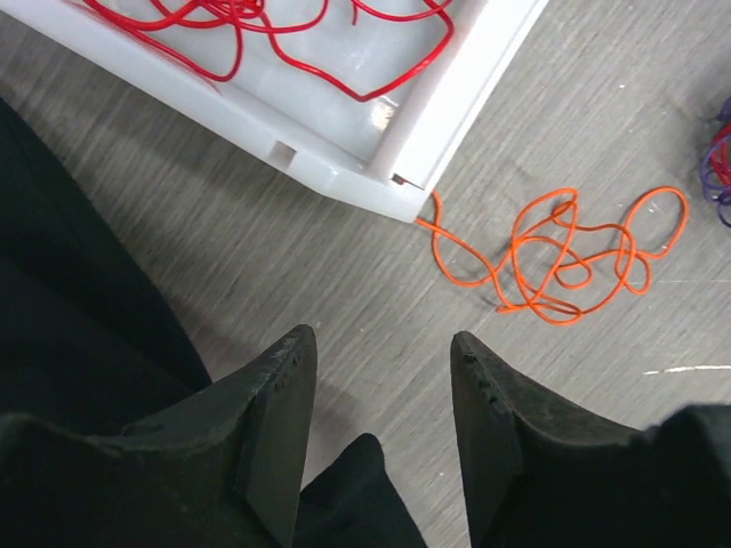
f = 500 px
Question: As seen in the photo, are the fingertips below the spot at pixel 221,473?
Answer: no

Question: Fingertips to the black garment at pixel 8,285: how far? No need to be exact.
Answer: 0.13m

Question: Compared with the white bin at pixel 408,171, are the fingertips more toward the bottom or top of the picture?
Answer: bottom

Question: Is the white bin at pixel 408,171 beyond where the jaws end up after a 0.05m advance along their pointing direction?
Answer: yes

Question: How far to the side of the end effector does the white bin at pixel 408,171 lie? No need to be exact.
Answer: 0.01m right

